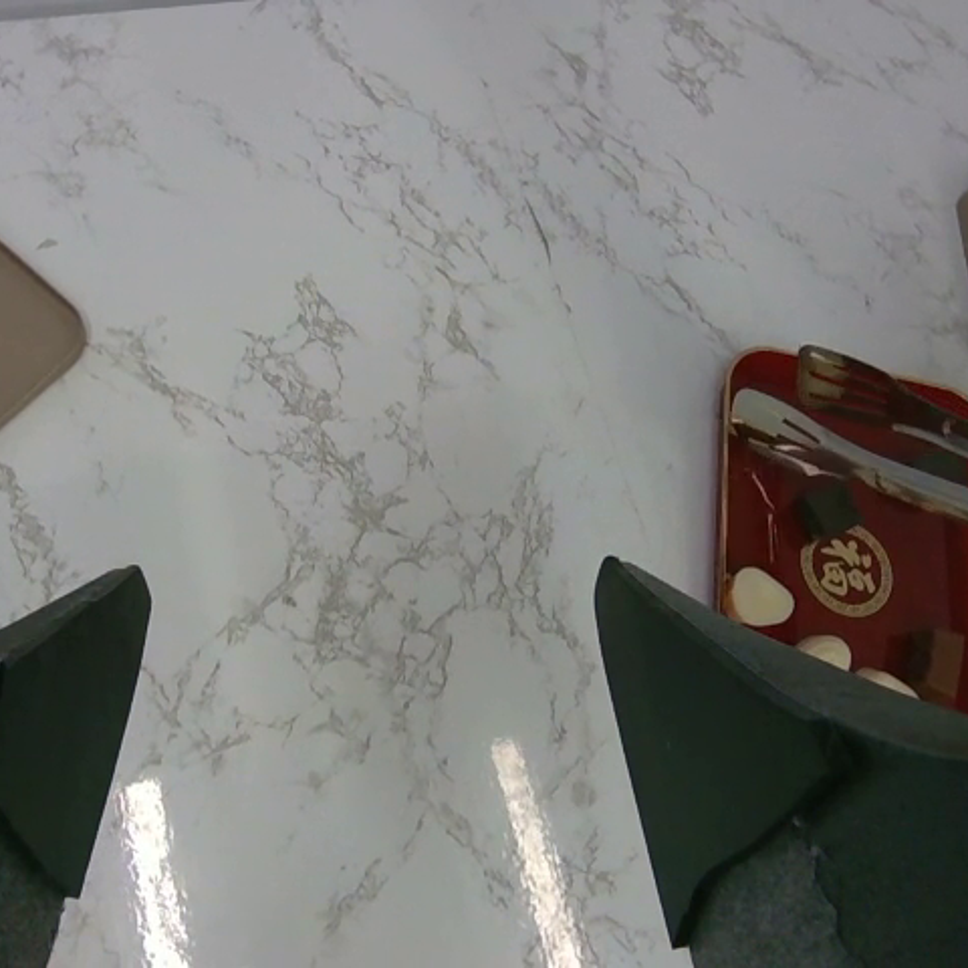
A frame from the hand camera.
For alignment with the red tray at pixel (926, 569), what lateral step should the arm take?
320 mm to the right
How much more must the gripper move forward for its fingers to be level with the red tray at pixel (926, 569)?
~170 mm
